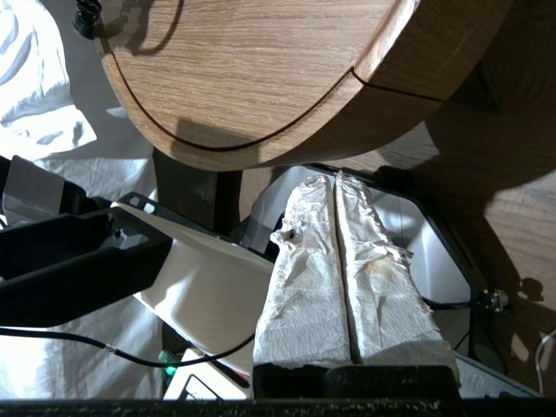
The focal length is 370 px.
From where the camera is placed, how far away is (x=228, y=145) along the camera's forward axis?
12.11 inches

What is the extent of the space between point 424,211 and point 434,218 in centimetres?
2.2

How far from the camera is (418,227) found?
0.57 meters

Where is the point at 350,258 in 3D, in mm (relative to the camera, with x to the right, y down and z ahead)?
(18, 12, 91)

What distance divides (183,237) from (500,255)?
2.165 feet

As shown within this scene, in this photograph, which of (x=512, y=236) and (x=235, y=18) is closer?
(x=235, y=18)

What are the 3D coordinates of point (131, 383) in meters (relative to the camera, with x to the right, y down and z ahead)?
(-0.406, 0.487, 1.050)

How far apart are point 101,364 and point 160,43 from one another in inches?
34.63

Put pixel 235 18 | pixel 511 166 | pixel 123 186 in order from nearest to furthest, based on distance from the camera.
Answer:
1. pixel 235 18
2. pixel 511 166
3. pixel 123 186

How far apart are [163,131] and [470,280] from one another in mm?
471

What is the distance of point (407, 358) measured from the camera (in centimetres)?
7.0

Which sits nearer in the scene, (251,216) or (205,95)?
(205,95)

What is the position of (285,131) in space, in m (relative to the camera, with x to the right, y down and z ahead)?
(0.005, -0.054, 0.263)

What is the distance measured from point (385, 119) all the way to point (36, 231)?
0.29 meters

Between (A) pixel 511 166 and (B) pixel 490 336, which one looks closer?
(B) pixel 490 336

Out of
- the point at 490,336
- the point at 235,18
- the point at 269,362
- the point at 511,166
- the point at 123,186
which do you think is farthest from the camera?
the point at 123,186

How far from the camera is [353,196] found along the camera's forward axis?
0.358 feet

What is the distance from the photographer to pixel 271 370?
0.07m

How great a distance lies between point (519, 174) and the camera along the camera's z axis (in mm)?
680

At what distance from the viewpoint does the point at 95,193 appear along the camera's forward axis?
79.8 centimetres

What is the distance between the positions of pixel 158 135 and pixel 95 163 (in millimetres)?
488

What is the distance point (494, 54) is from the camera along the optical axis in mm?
672

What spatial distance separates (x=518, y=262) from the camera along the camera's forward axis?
0.70 m
